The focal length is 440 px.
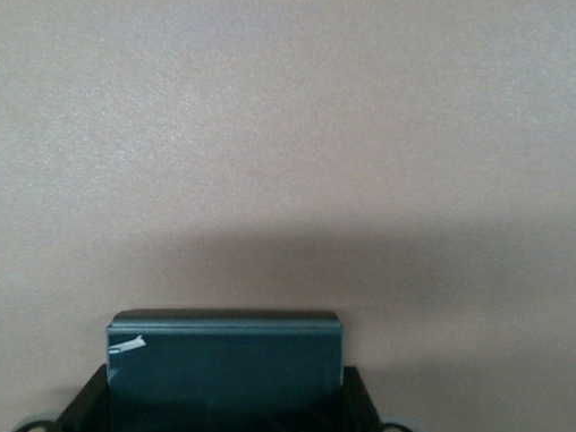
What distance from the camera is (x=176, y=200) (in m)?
0.146

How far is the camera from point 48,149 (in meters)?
0.142

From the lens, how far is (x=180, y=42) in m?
0.144

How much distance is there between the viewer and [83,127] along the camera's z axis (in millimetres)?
143

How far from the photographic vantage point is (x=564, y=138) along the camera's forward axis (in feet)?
0.505

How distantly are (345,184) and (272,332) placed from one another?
0.179 ft

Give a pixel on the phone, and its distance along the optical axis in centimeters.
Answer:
(225, 398), 13.3 centimeters

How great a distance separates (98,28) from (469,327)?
0.529ft

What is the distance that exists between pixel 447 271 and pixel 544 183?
0.045 m

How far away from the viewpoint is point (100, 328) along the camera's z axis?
146mm

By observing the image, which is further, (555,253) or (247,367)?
(555,253)

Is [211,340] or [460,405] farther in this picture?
[460,405]

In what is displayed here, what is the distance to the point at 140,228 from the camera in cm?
14.5

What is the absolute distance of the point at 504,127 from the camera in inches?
6.01

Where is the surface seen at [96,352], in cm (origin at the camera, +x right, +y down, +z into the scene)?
(-6.6, 4.7, 14.6)

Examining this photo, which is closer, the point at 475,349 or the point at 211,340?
the point at 211,340

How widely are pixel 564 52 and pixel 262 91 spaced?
102 mm

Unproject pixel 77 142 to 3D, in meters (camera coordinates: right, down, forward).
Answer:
(-0.071, -0.025, 0.143)
